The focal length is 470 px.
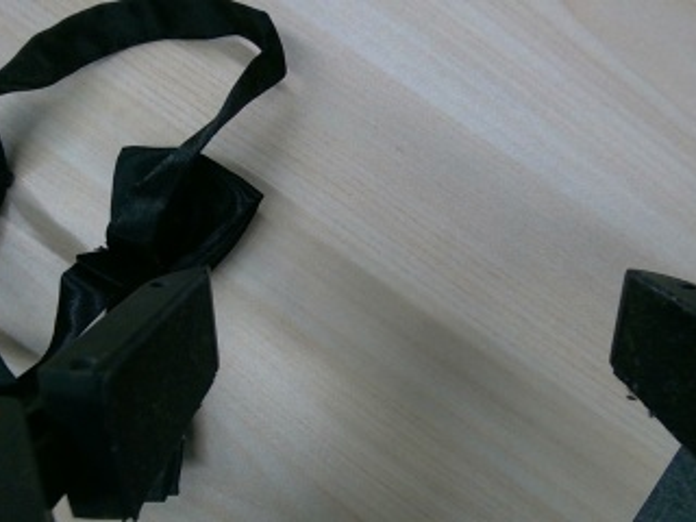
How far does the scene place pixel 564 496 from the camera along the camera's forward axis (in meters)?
0.137

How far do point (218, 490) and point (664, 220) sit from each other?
0.523ft

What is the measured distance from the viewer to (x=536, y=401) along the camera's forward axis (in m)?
0.140

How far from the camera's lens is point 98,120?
154mm

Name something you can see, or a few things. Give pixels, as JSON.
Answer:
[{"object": "bow tie", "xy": [168, 214]}]

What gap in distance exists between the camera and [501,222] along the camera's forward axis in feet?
0.470

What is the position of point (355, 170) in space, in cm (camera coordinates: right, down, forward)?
(0.3, -2.8, 14.7)

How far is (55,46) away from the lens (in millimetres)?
145

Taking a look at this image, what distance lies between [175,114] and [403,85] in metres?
0.073

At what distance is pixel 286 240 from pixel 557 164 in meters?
0.088

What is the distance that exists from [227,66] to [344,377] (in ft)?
0.343

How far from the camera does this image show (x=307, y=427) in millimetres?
144

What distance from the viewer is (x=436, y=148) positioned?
146mm

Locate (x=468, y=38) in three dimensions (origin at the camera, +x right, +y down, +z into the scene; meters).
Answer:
(0.038, -0.071, 0.147)

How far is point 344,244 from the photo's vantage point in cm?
14.6
